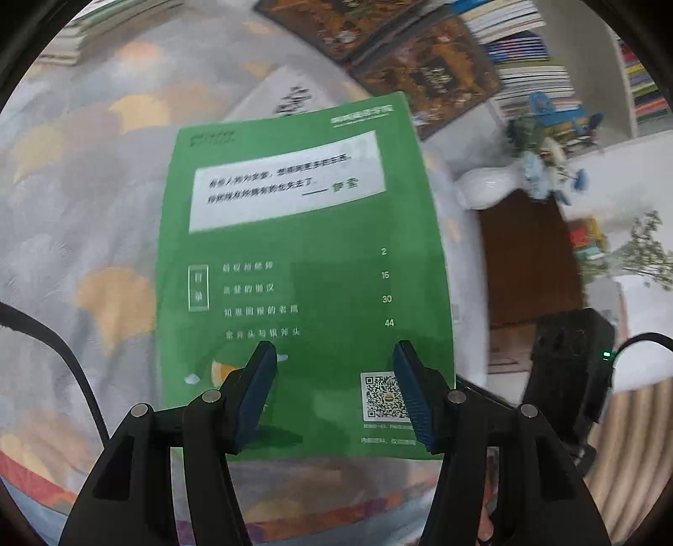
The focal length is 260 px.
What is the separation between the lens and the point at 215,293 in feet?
0.41

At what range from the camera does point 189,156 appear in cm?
13.0

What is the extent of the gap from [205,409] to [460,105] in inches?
21.30

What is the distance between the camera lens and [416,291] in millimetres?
123

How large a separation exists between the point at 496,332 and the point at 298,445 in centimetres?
55.3

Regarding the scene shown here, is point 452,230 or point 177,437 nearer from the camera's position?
point 177,437

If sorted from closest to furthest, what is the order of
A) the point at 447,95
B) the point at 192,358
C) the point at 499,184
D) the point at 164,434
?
the point at 164,434, the point at 192,358, the point at 447,95, the point at 499,184

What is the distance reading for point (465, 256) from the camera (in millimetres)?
436

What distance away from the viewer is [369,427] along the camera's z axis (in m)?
0.12

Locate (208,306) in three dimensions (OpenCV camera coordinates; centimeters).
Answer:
(-6.5, 1.4, 12.4)

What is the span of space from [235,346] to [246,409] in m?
0.06

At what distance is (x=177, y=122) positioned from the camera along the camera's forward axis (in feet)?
0.47

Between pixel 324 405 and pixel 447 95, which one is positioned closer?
pixel 324 405

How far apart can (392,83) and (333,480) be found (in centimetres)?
53.9

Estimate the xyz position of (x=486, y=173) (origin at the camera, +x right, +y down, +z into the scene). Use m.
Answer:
(0.334, -0.234, 0.459)

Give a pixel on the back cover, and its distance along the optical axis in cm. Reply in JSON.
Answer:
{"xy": [303, 273], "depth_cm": 13.1}

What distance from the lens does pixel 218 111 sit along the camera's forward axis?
16.8 cm

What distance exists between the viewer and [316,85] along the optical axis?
26.2 centimetres
